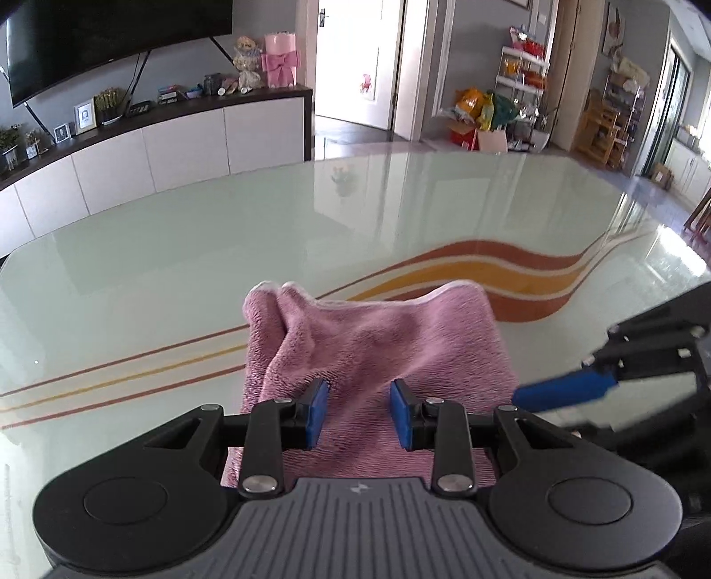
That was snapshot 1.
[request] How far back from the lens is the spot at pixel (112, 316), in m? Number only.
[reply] 0.27
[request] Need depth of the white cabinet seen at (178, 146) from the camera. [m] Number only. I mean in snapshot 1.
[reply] 1.25
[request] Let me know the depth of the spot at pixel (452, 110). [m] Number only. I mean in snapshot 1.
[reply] 2.05
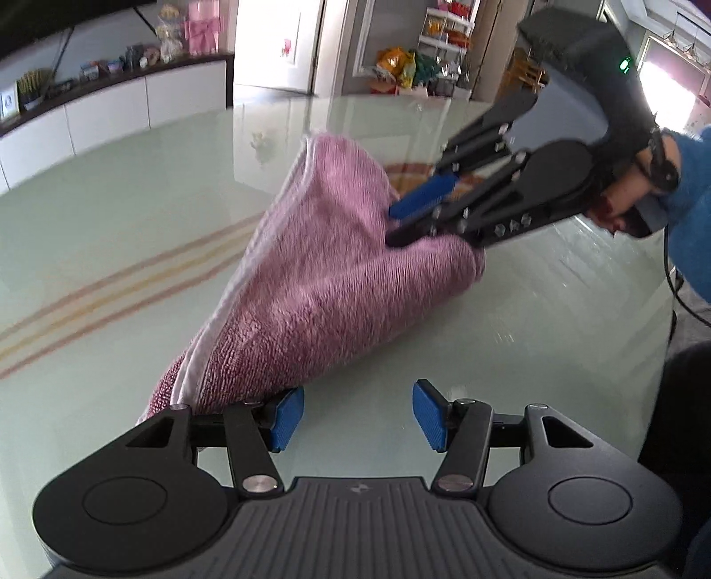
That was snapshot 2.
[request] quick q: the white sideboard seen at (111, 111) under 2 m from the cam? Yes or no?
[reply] Yes.
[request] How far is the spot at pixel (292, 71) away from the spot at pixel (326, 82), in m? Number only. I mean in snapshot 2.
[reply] 0.35
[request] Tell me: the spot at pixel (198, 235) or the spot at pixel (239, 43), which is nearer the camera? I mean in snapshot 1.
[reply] spot at pixel (198, 235)
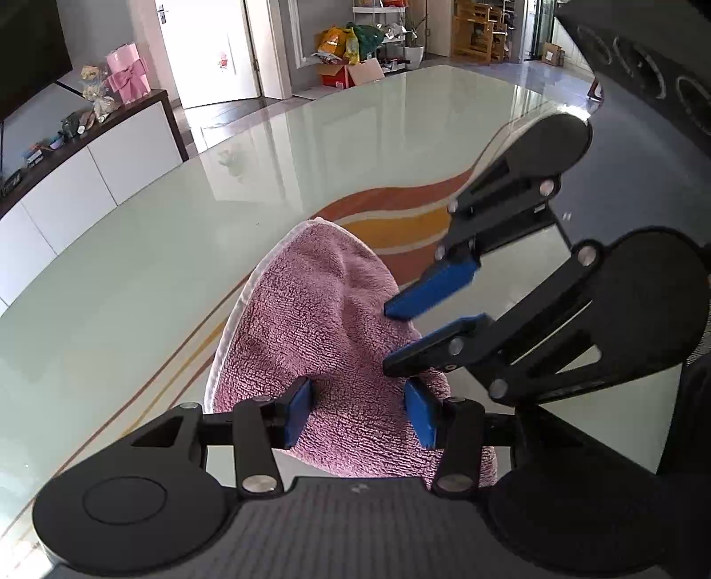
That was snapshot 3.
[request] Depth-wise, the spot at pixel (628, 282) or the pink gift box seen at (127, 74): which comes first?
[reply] spot at pixel (628, 282)
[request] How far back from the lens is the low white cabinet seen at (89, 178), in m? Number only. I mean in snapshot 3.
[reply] 1.01
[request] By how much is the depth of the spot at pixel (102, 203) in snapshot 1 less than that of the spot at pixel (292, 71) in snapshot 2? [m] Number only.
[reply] 0.85
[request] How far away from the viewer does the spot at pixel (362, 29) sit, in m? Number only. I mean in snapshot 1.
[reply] 1.88
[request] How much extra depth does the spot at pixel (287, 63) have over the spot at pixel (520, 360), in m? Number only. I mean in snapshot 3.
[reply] 1.64
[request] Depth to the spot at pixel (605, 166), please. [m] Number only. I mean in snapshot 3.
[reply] 0.10
